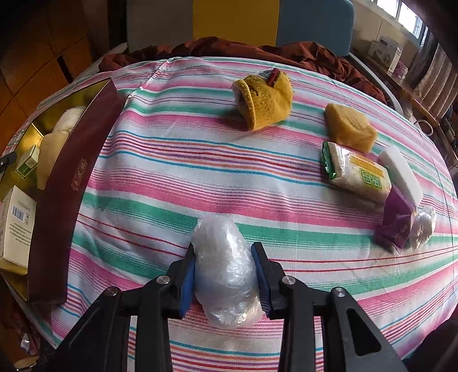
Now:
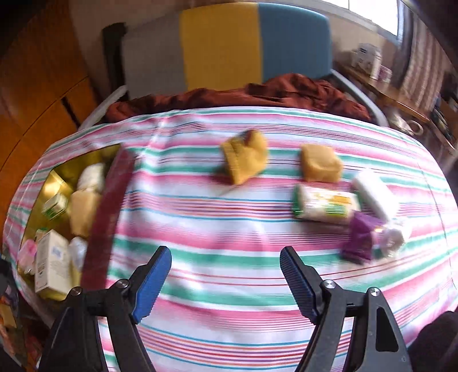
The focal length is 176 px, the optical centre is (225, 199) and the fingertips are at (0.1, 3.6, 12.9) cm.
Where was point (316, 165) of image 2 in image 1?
[350, 126]
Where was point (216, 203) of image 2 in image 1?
[223, 150]
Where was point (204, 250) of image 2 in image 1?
[203, 211]
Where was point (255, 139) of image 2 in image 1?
[280, 79]
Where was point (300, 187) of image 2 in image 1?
[331, 146]
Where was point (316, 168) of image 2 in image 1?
[349, 128]
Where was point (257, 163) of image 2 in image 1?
[280, 109]
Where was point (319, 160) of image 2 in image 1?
[351, 121]
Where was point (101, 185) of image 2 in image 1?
[74, 126]
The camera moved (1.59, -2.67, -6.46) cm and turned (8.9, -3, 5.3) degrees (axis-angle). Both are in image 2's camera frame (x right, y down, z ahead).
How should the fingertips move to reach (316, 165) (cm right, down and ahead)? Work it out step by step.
Match in image 1: (350, 126)
Lens distortion: too large to triangulate
Depth ≈ 22.5 cm
Right of the camera ≈ 13.2 cm
Down from the camera ≈ -4.9 cm
Offset = (right, down, depth) - fingertips = (13.2, -4.9, 22.5) - (0.1, 3.6, 12.9) = (13.1, -8.5, 9.6) cm
If I closed now, would that point be between the fingertips? no
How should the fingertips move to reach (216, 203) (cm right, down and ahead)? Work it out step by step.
Match in image 1: (223, 150)
Lens distortion: small
With the camera's turn undone = (223, 150) rotated by (-8.9, 3, -5.3) degrees = (229, 178)
Shift in y = 178 - 203 = -25 px
Pixels from centre = 178 - 199 = -21 px
Depth = (focal length · move down - pixels from centre · move ahead) / shift = (176 · (-2.67) - (-21) · (-6.46)) / (-25) = (-469.92 - 135.66) / (-25) = -605.58 / (-25) = 24.2 cm
Right of the camera = (x - centre x) · depth / focal length = (216 - 225) · 24.2 / 176 = -1.2 cm
Down from the camera = (y - centre y) · depth / focal length = (203 - 199) · 24.2 / 176 = 0.5 cm
Offset = (right, down, depth) - fingertips = (-1.2, 0.5, 24.2) - (0.1, 3.6, 12.9) = (-1.3, -3.1, 11.3) cm
If I closed now, would that point be between the fingertips? no
